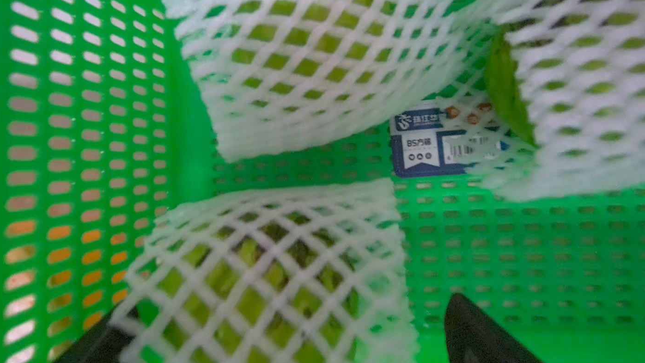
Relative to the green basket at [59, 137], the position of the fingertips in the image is lower.
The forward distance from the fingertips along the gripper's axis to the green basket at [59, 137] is 39 millimetres.
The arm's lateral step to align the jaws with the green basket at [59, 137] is 84 millimetres to the left.
